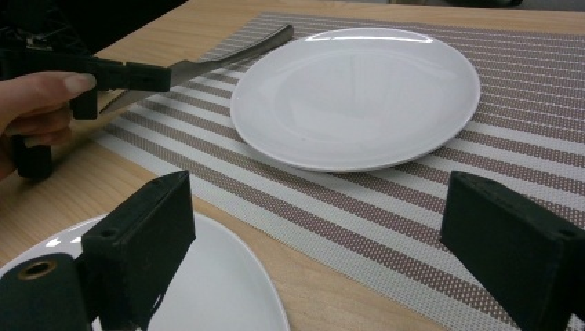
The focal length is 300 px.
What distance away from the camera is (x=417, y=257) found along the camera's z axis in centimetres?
16.3

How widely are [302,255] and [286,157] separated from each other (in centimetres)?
6.6

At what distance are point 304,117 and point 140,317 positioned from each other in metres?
0.208

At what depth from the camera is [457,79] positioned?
240 millimetres

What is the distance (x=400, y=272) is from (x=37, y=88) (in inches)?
10.43

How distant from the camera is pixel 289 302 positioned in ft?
0.522

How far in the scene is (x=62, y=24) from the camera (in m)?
0.304

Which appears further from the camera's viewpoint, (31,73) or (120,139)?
(120,139)

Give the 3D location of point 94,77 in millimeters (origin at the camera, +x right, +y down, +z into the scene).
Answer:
(-156, -69, 235)

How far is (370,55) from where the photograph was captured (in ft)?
0.972

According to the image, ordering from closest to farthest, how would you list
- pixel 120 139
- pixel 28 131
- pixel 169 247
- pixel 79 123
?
pixel 169 247 → pixel 28 131 → pixel 120 139 → pixel 79 123

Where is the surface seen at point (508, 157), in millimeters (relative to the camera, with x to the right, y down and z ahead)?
(143, -5, 196)

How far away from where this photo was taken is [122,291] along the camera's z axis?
60mm

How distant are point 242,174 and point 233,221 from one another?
1.62 inches

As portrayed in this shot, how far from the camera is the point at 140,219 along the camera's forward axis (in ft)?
0.215

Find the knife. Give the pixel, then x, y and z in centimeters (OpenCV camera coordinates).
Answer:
[228,57], at (-7.1, -12.2, 33.7)

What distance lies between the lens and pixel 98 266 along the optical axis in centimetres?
5.9

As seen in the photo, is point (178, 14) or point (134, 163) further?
point (178, 14)
